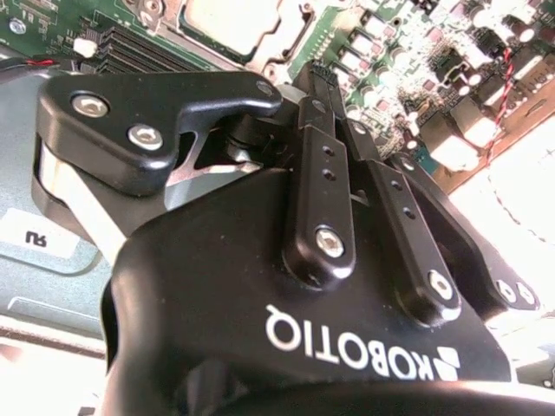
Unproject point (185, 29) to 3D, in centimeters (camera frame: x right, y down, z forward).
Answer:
(-4.9, -9.5, 18.3)

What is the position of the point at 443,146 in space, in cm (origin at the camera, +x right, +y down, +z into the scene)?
(9.7, -3.5, 20.0)

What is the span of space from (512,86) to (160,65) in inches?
7.83

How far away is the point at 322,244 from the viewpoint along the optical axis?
63 mm

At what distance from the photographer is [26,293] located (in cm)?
13.0

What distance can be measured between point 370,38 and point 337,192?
0.140 meters

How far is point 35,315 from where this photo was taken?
0.418ft

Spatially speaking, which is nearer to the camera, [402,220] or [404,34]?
[402,220]

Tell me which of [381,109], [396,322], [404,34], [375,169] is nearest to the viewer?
[396,322]

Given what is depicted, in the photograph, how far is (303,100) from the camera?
0.114 m

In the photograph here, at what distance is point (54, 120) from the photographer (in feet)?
0.213

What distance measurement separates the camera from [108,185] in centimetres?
7.0

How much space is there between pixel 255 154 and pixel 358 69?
0.402 feet

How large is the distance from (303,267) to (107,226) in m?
0.038

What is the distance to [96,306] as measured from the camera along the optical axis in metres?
0.140

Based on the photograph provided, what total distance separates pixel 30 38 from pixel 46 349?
173 mm

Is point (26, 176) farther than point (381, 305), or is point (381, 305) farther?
point (26, 176)

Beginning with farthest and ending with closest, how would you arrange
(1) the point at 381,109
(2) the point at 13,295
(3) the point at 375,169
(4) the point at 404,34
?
(1) the point at 381,109 → (4) the point at 404,34 → (2) the point at 13,295 → (3) the point at 375,169

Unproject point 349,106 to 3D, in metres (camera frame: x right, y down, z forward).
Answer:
(0.045, -0.063, 0.214)

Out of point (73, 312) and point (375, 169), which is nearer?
point (375, 169)

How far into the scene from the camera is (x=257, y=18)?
0.174m

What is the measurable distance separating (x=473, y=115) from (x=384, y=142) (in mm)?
55

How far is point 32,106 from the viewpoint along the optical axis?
185mm
